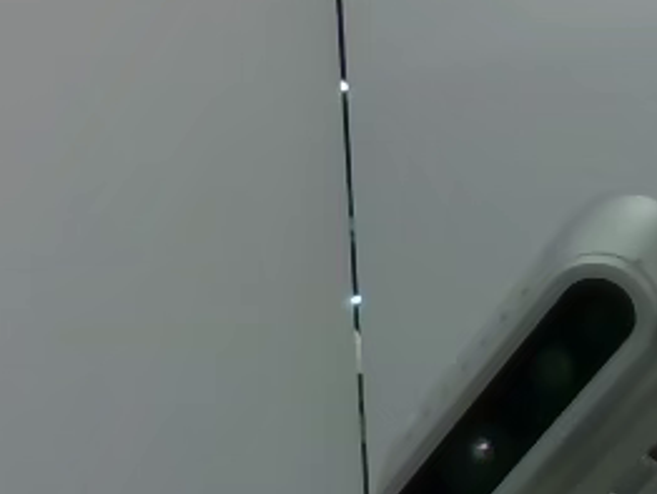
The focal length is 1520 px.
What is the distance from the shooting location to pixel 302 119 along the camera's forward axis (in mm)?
953

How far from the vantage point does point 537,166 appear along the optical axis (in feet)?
3.104

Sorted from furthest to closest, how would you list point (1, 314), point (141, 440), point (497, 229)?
1. point (497, 229)
2. point (141, 440)
3. point (1, 314)

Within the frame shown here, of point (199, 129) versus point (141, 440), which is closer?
point (141, 440)

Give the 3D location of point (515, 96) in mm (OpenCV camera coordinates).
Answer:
(113, -91, 960)

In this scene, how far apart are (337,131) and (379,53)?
5.7cm

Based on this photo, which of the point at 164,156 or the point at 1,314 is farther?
the point at 164,156

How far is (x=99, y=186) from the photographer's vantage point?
0.731 meters

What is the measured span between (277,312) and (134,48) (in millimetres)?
185

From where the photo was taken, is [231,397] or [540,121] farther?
[540,121]

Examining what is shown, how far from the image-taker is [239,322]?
839 millimetres

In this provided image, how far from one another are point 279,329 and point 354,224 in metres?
0.137

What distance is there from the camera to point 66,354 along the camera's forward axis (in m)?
0.684

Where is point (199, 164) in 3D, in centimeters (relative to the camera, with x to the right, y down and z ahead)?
(-7.0, -4.5, 82.6)

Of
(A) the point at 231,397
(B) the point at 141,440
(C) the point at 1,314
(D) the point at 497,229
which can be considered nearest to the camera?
(C) the point at 1,314

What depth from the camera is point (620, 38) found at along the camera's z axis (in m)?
0.938

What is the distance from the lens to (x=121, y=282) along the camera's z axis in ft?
2.414

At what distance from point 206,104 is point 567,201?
0.233 meters

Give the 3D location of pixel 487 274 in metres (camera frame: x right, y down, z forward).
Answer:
(0.097, 0.017, 0.947)

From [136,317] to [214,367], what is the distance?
0.077 metres

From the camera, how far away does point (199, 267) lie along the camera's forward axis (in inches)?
31.81

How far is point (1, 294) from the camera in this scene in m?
0.646

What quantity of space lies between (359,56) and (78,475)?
42.8cm
